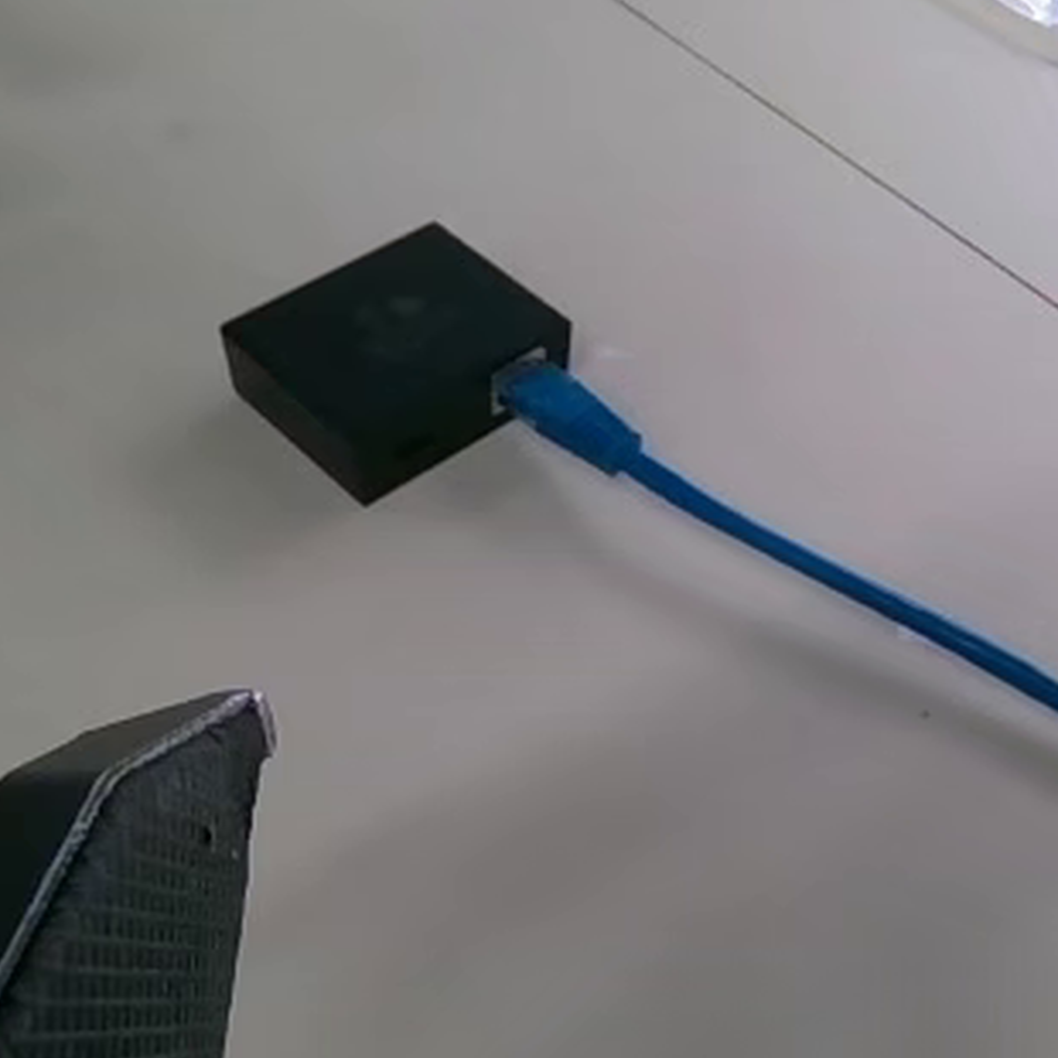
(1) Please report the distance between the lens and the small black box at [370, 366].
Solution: It's 0.268 meters away.
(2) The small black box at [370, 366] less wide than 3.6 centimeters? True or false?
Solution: false
